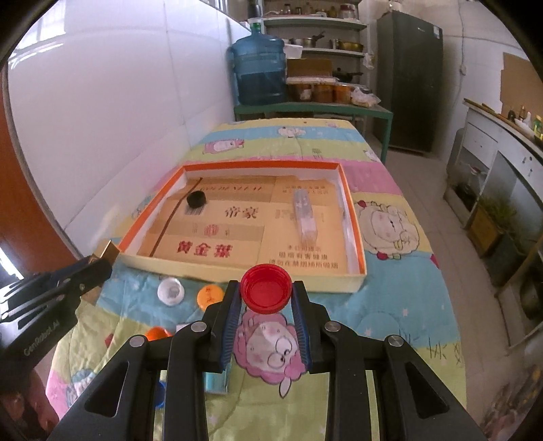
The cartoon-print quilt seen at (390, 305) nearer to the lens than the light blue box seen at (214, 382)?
no
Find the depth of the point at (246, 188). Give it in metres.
roughly 0.345 m
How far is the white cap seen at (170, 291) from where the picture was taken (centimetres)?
roughly 21.4 cm
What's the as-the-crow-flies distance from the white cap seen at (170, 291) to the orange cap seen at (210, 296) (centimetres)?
roughly 5.7 cm
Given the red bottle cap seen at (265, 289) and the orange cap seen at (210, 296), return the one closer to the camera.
the red bottle cap
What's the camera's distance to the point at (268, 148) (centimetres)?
roughly 47.3 cm
